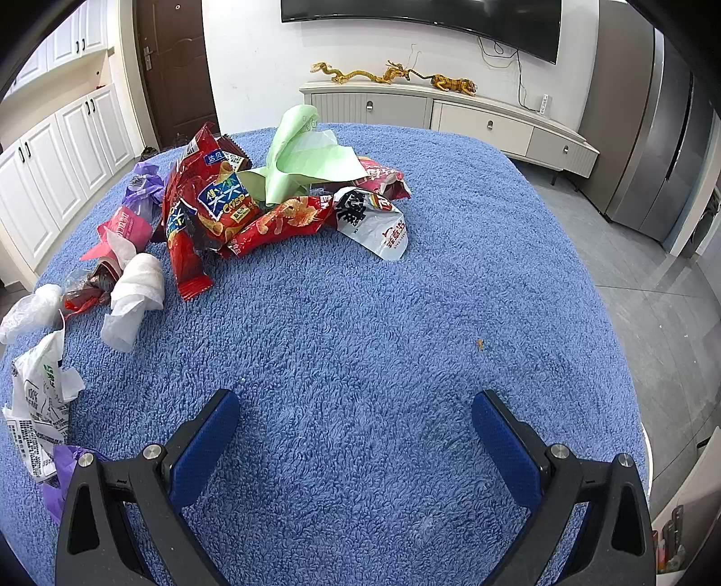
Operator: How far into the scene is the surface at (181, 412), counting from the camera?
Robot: Approximately 104 millimetres
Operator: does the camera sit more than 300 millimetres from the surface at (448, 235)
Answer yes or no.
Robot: No
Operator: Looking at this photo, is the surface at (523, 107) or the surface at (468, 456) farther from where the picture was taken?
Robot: The surface at (523, 107)
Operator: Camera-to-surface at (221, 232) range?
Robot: Approximately 139 millimetres
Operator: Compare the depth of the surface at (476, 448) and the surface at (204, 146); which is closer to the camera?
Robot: The surface at (476, 448)
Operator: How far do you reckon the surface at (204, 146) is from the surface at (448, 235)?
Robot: Approximately 161 millimetres
